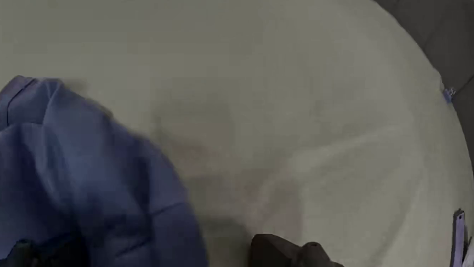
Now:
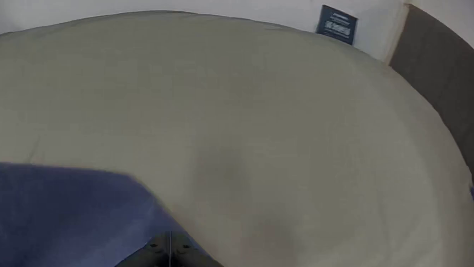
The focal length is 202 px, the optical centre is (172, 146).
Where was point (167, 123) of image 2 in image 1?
[53, 14]
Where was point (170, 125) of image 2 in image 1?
[55, 15]
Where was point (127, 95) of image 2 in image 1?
[28, 10]
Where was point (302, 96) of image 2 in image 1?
out of view
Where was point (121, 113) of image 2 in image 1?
[20, 22]
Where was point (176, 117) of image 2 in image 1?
[63, 9]
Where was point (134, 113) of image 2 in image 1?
[29, 18]
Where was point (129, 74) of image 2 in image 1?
out of view
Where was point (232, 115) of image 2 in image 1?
out of view
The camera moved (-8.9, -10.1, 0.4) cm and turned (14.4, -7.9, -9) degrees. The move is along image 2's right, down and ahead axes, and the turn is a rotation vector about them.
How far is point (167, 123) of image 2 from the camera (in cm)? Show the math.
Same point in image 1: (53, 14)
Lens distortion: too large to triangulate
Estimated depth ≈ 23.8 cm
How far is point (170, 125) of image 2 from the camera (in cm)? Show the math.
Same point in image 1: (55, 15)
Lens distortion: too large to triangulate
Estimated depth ≈ 23.6 cm
